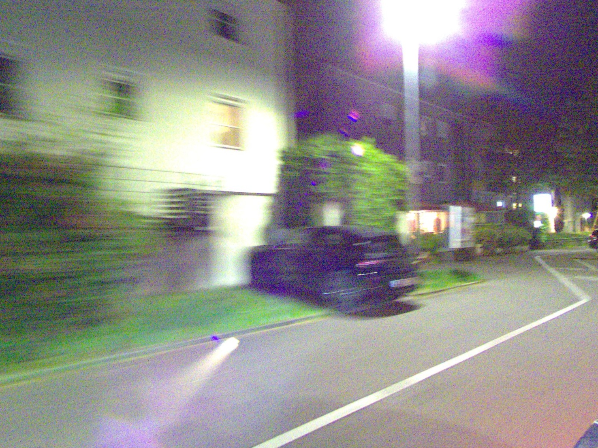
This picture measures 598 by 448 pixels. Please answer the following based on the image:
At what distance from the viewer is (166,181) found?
364 inches

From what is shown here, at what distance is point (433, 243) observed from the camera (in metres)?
17.2

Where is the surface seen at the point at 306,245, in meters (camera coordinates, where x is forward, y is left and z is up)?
(7.95, -0.14, -0.41)

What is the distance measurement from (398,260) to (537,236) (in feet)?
84.4

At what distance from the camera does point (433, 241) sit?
17.1 m

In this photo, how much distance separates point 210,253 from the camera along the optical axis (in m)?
7.91

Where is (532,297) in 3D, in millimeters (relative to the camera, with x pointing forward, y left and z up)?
(8404, -4762, -1436)

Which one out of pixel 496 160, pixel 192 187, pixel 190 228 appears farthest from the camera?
pixel 496 160

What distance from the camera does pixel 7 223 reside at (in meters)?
4.08

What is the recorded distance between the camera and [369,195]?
1163cm

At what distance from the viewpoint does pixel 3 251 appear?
13.3 feet

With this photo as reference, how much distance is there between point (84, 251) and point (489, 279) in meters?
9.72

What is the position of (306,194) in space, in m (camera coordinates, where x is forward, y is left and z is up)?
(10.78, -0.19, 0.77)

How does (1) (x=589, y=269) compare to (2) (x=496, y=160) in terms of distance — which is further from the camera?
(2) (x=496, y=160)

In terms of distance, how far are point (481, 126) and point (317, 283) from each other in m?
33.8

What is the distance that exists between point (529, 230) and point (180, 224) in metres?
24.1

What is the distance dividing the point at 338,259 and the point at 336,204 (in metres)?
3.54

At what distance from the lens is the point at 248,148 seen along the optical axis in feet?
35.5

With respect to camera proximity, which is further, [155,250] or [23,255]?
[155,250]

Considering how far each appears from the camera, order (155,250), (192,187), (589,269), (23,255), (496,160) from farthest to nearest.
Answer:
1. (496,160)
2. (589,269)
3. (192,187)
4. (155,250)
5. (23,255)

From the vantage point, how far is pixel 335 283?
7253 millimetres

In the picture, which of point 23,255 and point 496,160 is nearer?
point 23,255

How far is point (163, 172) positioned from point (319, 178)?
384 centimetres
